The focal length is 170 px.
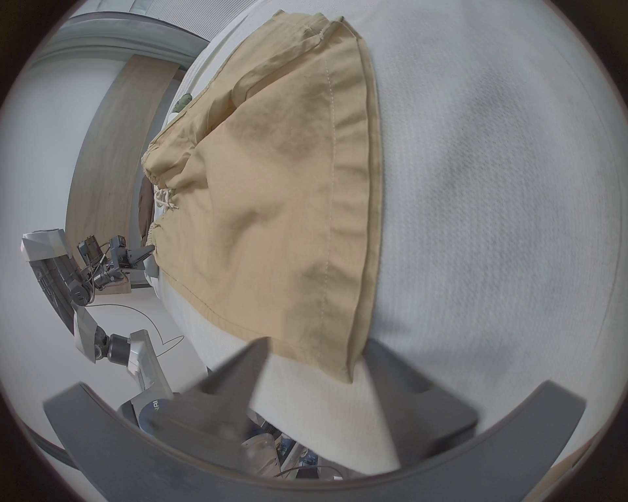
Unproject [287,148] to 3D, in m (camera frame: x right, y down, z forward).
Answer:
(-0.017, -0.067, 0.099)

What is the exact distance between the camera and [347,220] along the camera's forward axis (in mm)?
79

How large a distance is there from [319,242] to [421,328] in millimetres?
67

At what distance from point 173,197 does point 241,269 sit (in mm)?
267

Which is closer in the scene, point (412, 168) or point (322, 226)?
point (412, 168)

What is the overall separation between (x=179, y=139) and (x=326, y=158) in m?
0.29

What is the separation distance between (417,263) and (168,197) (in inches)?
15.70

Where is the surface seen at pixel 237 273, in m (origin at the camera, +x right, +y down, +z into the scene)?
(-0.067, 0.019, 0.142)

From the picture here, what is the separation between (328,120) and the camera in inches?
3.08

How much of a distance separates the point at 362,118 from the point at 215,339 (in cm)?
26.5

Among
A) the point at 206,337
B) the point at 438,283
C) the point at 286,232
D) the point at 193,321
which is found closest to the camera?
the point at 438,283

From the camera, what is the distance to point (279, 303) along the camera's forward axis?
112mm

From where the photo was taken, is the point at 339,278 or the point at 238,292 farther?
the point at 238,292

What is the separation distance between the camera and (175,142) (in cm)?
20.4

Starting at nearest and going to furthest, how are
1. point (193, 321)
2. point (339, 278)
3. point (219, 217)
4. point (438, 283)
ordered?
point (438, 283) → point (339, 278) → point (219, 217) → point (193, 321)

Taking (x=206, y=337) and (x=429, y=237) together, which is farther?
(x=206, y=337)

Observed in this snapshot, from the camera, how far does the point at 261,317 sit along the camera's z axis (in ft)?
0.41

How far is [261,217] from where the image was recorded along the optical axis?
120 mm

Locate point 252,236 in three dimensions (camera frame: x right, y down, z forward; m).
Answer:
(-0.047, -0.012, 0.129)

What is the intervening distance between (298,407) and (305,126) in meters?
0.21

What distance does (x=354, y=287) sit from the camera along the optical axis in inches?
3.09

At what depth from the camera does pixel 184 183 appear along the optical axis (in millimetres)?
202

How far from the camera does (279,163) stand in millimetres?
106
